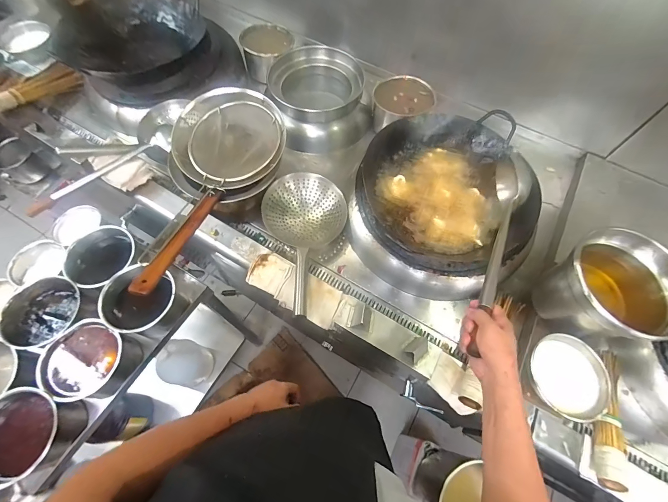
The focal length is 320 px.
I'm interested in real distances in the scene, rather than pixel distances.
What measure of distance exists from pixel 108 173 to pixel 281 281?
23.80 inches

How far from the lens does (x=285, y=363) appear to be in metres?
1.504

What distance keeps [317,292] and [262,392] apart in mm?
268

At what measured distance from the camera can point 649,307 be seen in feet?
2.231

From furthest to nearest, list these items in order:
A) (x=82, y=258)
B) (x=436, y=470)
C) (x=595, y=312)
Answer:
1. (x=436, y=470)
2. (x=82, y=258)
3. (x=595, y=312)

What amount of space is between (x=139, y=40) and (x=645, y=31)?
1.562 metres

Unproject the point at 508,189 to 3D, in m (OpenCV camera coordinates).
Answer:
(0.446, -0.156, 0.806)

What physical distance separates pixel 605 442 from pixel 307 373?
43.03 inches

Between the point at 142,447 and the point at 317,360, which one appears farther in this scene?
the point at 317,360

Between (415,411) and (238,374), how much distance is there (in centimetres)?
83.2

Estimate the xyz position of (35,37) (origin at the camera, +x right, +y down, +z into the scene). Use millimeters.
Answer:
(-1087, -777, 1152)

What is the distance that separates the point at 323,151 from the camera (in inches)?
43.76

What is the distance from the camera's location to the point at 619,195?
0.996 m

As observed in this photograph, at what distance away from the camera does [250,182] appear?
2.673 feet

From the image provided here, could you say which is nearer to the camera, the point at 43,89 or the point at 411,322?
the point at 411,322

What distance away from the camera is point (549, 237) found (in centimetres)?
99.0

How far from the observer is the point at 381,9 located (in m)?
1.179

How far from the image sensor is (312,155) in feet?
3.667

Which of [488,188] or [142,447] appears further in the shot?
[488,188]

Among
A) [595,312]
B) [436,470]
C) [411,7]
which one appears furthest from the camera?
[411,7]

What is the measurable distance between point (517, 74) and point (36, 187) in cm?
219.6

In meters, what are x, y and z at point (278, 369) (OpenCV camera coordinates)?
(-0.266, 0.564, 1.500)

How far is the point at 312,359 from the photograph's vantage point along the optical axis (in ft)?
4.905
